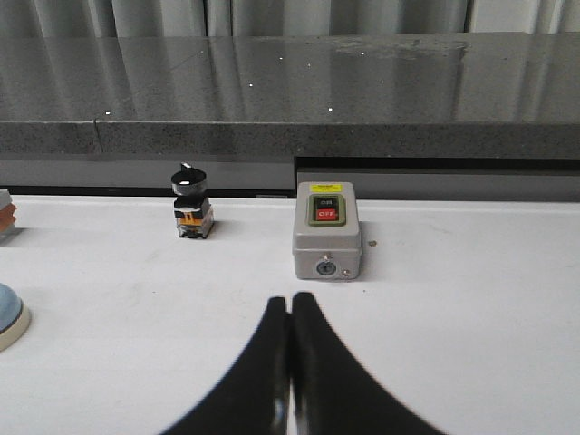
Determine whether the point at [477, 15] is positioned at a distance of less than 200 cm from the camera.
Yep
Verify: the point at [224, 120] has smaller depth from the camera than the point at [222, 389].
Nope
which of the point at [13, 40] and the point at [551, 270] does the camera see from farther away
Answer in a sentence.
It would be the point at [13, 40].
